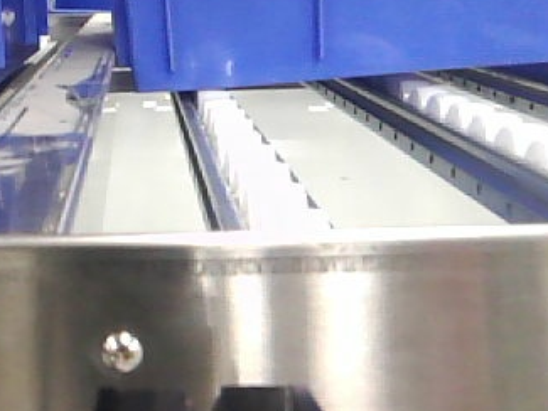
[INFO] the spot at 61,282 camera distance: 18 centimeters
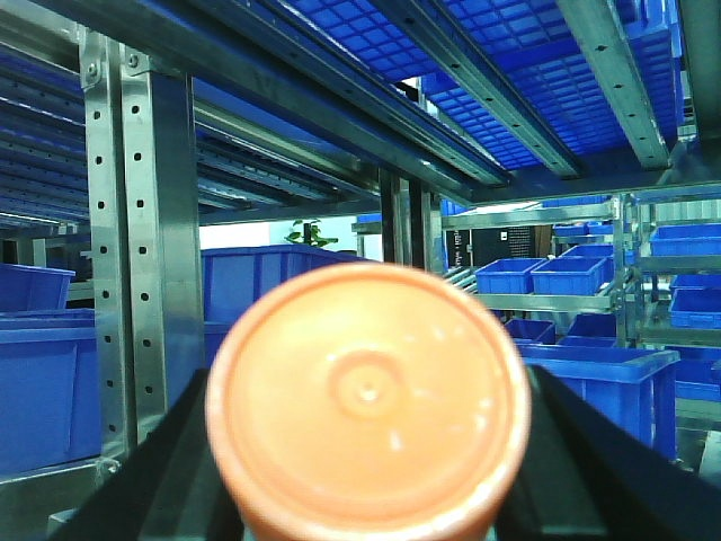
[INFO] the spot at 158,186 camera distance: 57 centimeters
